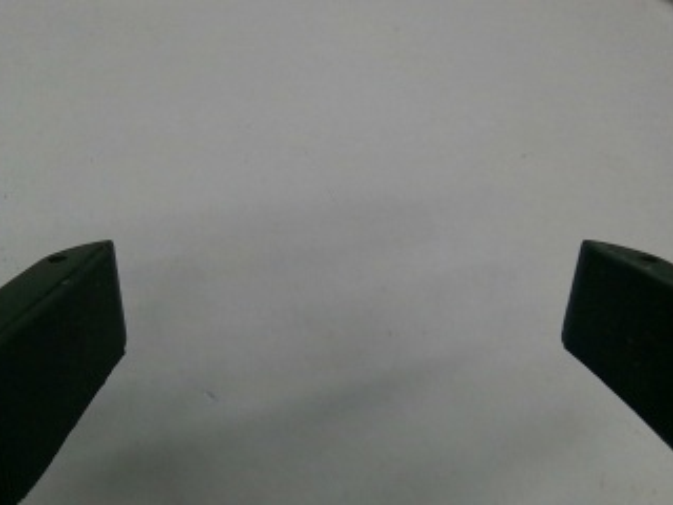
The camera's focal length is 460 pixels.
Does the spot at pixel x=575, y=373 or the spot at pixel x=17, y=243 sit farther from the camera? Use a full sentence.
Between the spot at pixel x=575, y=373 and the spot at pixel x=17, y=243, the one lying at greater depth is the spot at pixel x=575, y=373.
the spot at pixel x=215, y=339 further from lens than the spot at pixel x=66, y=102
No
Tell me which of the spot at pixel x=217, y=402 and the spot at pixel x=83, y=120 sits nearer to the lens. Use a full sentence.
Out of the spot at pixel x=217, y=402 and the spot at pixel x=83, y=120, closest to the camera is the spot at pixel x=217, y=402.
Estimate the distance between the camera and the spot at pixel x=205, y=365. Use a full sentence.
The distance between the lens and the spot at pixel x=205, y=365 is 0.124 metres.
